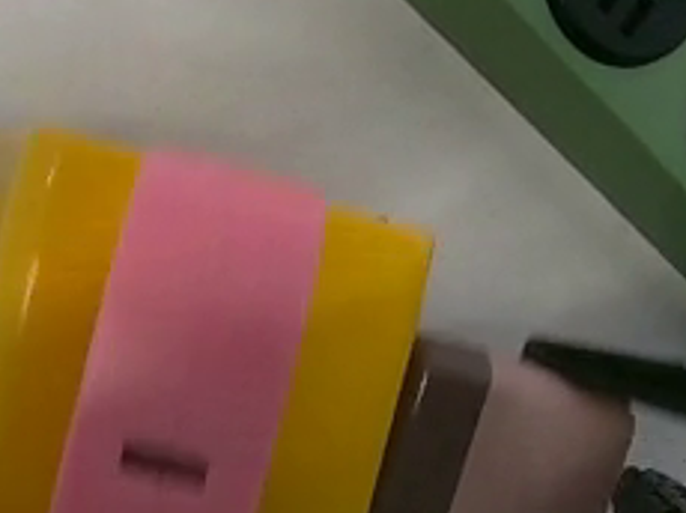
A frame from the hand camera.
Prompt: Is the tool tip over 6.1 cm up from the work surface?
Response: Yes

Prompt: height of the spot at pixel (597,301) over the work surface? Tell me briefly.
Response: Relative to the work surface, the height of the spot at pixel (597,301) is 0.0 cm.

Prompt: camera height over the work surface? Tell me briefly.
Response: The camera is 21.2 cm above the work surface.

